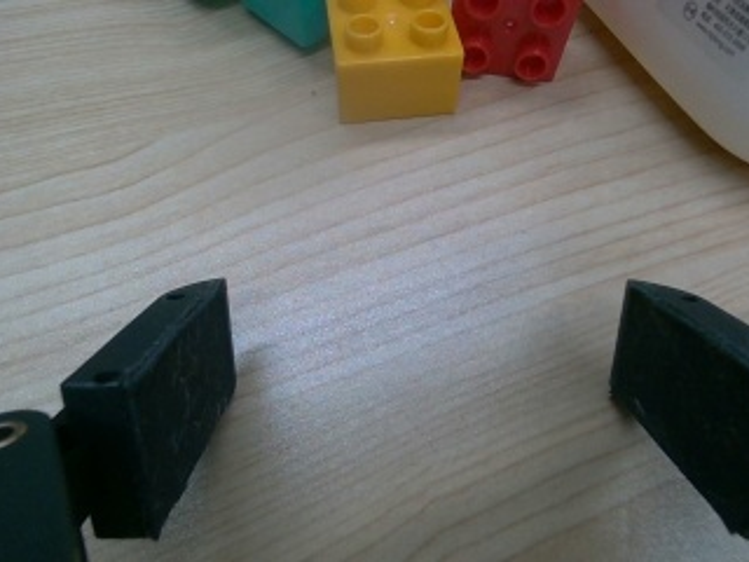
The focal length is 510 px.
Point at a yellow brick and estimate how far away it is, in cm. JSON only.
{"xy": [394, 36], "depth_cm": 12.5}
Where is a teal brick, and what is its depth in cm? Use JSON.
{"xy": [310, 33], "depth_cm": 14.5}
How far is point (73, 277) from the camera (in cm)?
11.4
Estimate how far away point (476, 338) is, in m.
0.11
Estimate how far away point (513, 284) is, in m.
0.11
